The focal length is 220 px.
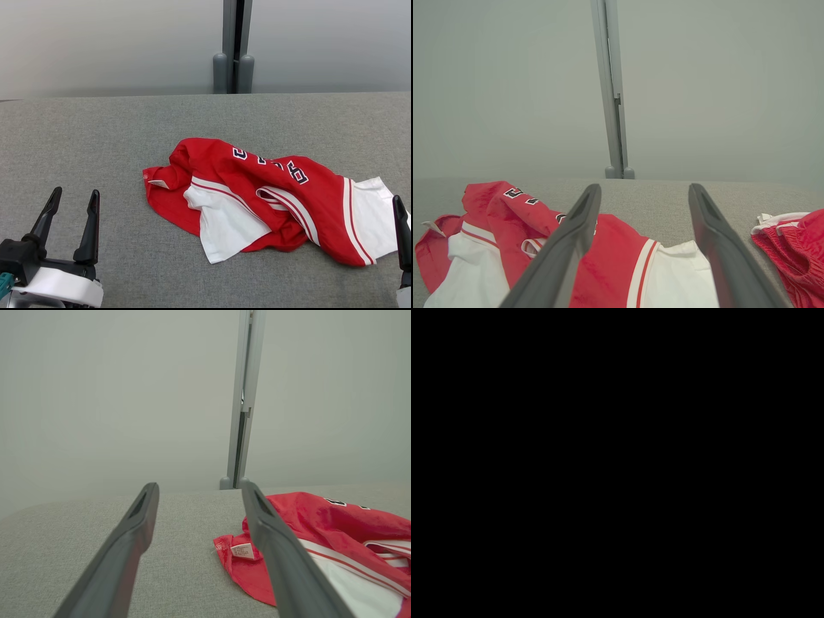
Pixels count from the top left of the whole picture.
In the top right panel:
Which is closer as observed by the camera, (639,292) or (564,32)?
(639,292)

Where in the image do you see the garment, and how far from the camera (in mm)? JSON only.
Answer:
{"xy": [618, 240], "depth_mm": 271}

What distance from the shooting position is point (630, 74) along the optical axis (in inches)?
26.70

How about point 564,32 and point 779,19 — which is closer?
point 779,19

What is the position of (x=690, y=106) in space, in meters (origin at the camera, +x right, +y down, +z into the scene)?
(0.220, -0.150, 0.670)

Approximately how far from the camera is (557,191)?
0.45 meters

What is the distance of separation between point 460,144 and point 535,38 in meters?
0.55

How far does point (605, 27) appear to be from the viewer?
658 mm

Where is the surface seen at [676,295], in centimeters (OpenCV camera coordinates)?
(6.0, 14.9, 21.2)

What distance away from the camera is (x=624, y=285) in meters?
0.22

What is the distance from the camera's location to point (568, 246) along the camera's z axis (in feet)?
0.24

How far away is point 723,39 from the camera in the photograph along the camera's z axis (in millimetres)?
584

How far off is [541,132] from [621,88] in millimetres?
346

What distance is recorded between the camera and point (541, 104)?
0.79 meters

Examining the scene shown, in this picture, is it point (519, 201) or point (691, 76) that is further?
point (691, 76)

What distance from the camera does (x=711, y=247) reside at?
2.88 inches

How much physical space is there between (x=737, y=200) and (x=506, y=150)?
846 millimetres

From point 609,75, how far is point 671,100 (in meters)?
0.21
